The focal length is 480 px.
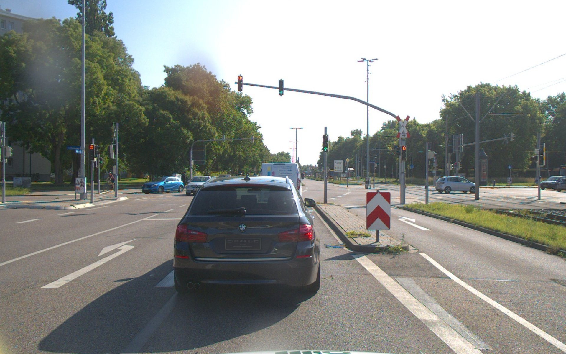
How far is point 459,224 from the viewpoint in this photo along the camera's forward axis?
15.6m

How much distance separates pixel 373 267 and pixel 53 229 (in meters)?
10.5

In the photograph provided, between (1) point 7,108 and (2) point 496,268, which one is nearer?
(2) point 496,268

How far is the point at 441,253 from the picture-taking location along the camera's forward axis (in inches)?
370

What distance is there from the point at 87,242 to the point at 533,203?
26256 millimetres

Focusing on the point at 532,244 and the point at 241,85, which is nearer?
the point at 532,244

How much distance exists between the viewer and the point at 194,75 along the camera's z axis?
219 feet

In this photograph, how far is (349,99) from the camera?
2690cm

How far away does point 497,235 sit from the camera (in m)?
12.9

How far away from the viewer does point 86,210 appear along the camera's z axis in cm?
2184

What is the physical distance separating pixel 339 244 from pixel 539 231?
5.66 metres

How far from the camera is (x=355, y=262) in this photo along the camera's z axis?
27.3ft

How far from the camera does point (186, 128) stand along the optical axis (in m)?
57.0

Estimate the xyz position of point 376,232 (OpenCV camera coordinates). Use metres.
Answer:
(2.14, 1.35, 11.54)

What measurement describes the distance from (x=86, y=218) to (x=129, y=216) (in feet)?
5.00

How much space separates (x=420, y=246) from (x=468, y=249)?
38.2 inches

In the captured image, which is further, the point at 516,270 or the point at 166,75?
the point at 166,75

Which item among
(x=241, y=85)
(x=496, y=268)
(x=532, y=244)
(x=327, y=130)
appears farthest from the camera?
(x=241, y=85)

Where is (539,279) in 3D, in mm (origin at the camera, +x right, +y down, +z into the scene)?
(3942, 1566, 7437)

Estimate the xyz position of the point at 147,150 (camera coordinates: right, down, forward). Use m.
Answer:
(-16.70, -2.75, 56.77)

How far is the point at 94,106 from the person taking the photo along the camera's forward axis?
153 ft

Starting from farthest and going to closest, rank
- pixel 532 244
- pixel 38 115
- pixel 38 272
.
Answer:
pixel 38 115 > pixel 532 244 > pixel 38 272

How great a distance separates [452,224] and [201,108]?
48.3 meters
